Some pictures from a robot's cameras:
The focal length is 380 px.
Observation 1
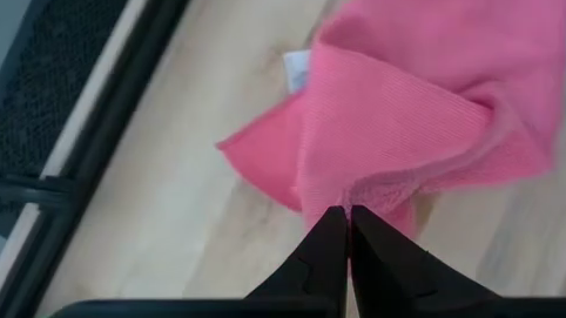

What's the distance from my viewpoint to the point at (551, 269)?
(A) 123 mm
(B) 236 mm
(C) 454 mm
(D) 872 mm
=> (B) 236 mm
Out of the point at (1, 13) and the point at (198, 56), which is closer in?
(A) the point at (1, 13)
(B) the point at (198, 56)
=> (B) the point at (198, 56)
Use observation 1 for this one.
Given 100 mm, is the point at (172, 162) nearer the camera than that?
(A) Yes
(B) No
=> (B) No
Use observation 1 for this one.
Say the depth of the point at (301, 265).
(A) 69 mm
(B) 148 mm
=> (A) 69 mm
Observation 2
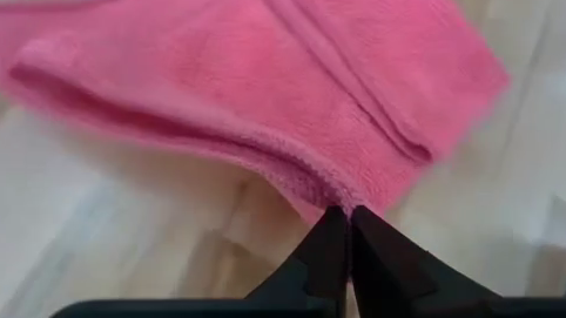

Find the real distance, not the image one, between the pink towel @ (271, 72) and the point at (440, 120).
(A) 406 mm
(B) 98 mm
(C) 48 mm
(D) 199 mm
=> (B) 98 mm
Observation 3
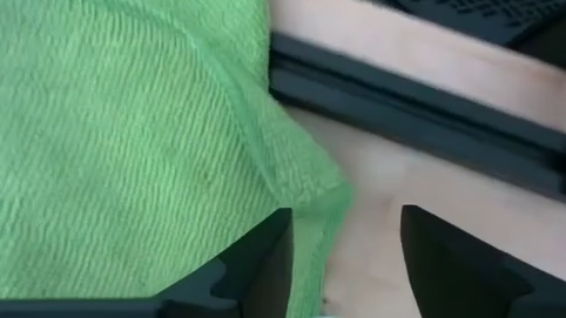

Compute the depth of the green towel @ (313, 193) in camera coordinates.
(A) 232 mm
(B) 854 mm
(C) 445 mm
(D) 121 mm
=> (D) 121 mm
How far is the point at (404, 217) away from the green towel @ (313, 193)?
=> 31 mm
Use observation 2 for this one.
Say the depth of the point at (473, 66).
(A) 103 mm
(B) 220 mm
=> (B) 220 mm
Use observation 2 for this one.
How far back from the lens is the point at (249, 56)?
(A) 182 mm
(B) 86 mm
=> (A) 182 mm
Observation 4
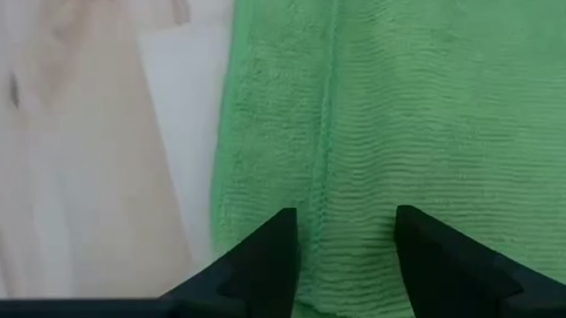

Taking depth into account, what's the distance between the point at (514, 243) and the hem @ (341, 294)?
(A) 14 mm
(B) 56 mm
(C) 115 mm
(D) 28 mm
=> (B) 56 mm
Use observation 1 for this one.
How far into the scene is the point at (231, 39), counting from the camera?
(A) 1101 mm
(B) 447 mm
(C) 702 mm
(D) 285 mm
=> (D) 285 mm
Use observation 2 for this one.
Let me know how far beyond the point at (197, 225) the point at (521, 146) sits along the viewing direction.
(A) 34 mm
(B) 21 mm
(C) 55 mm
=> (C) 55 mm
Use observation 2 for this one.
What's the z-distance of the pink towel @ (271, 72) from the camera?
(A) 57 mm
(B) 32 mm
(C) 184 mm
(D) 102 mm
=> (C) 184 mm
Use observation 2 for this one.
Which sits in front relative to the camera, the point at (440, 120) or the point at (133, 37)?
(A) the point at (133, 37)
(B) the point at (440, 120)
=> (A) the point at (133, 37)
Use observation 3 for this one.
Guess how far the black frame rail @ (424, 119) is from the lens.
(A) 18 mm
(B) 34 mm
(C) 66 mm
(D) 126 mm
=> (D) 126 mm
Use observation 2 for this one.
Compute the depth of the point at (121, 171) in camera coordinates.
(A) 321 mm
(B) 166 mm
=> (B) 166 mm
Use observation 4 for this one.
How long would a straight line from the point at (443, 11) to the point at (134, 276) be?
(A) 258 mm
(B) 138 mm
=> (B) 138 mm
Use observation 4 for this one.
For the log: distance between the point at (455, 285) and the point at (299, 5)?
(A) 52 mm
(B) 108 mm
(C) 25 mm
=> (B) 108 mm
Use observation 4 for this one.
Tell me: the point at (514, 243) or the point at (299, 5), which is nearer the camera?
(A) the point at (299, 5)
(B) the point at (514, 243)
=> (B) the point at (514, 243)
